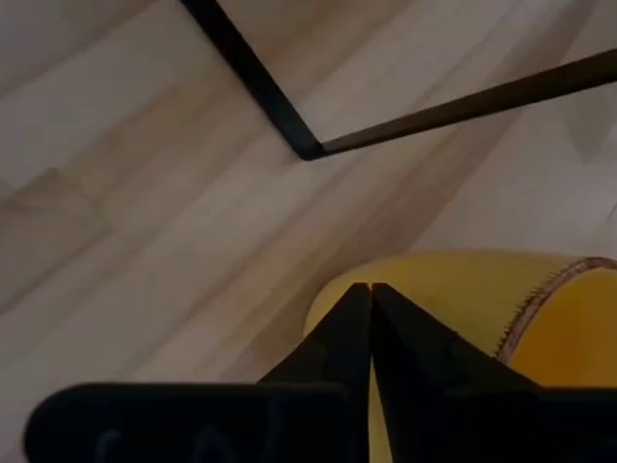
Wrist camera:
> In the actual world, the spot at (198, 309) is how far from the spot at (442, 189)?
13.0 centimetres
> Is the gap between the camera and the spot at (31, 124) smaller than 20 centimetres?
Yes
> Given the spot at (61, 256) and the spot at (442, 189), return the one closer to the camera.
The spot at (61, 256)
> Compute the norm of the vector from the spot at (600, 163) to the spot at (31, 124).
32.1 centimetres
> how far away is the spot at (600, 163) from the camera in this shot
27.4 centimetres
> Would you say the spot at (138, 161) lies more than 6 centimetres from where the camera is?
Yes
